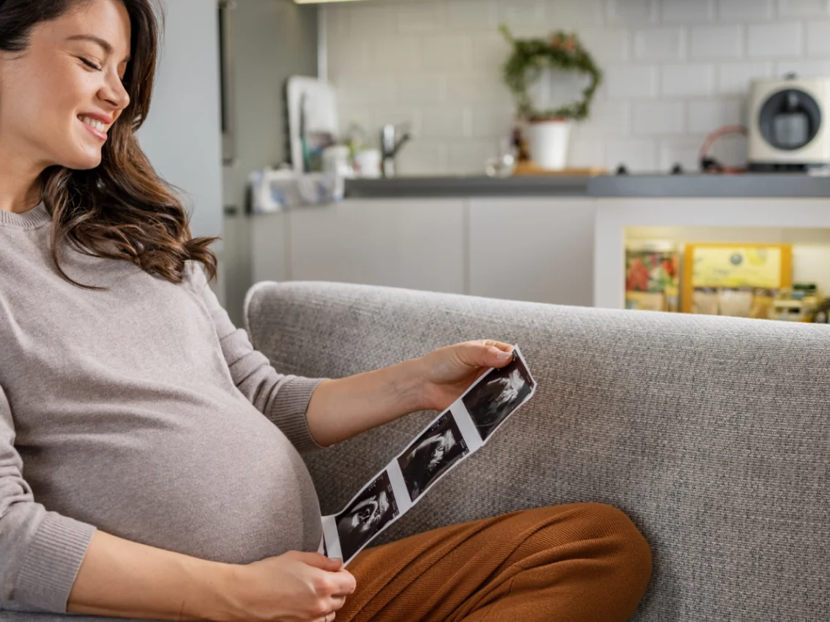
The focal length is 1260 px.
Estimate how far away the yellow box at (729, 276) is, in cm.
279.1
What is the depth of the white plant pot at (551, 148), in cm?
443.0
